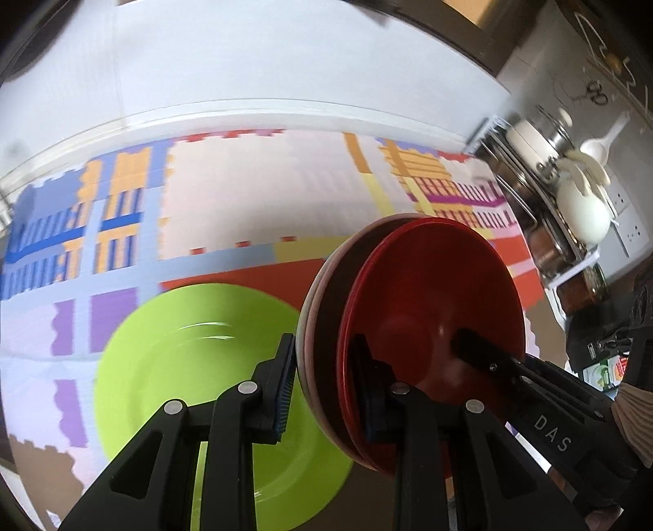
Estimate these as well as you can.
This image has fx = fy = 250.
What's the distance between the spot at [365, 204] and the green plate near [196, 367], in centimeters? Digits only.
27.5
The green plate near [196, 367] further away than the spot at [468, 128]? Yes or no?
No
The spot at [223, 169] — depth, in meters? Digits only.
0.279
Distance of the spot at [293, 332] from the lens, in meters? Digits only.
0.196
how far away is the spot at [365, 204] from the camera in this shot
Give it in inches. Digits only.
12.7
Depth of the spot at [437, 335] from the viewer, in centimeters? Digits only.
15.2
